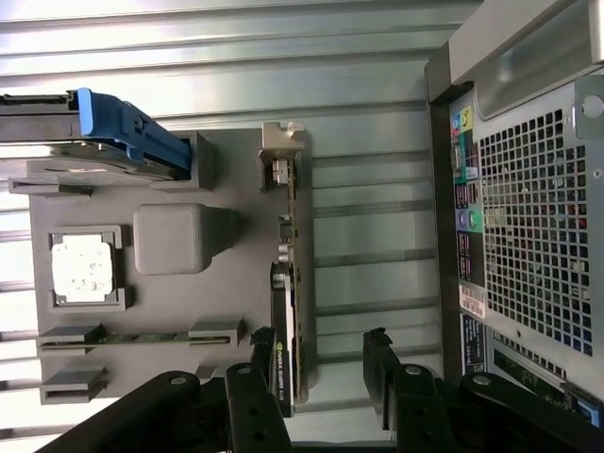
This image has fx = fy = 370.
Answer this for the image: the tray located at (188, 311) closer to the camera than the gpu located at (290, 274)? No.
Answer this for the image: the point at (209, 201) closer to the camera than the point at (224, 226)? No.
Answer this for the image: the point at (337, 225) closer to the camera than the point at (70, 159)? No.
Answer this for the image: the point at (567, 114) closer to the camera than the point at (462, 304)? Yes.
